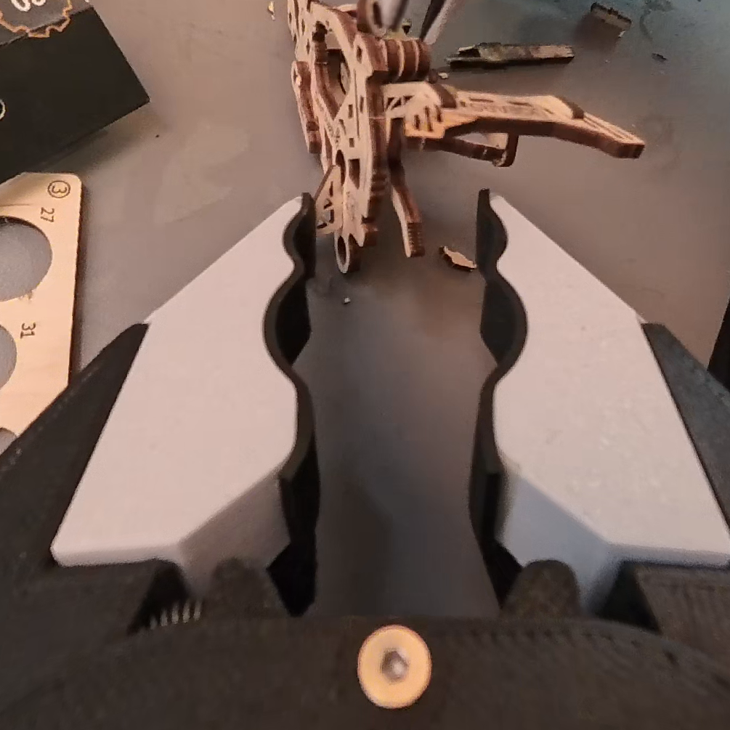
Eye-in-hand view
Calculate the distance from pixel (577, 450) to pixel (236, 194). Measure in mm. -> 123
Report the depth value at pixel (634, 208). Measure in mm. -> 200
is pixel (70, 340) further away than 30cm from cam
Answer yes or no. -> no
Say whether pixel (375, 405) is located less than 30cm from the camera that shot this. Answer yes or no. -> yes
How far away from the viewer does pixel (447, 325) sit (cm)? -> 17.1
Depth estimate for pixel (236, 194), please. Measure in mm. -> 161
